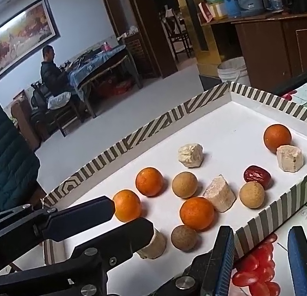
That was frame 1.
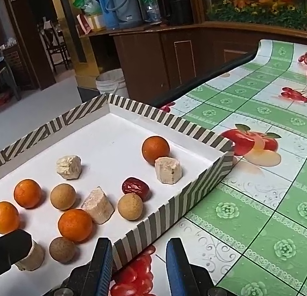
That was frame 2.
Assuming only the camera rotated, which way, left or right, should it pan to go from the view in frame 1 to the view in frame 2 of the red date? Right
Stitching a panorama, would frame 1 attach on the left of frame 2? Yes
